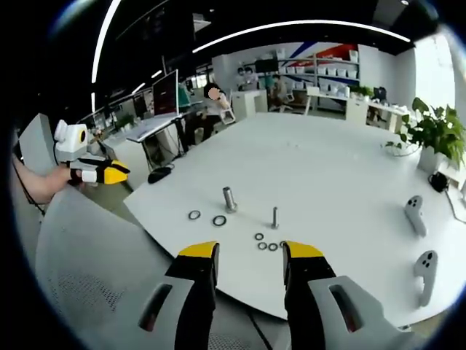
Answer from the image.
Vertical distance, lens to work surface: 28 cm
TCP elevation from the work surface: 16 cm
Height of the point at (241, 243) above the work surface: 0 cm
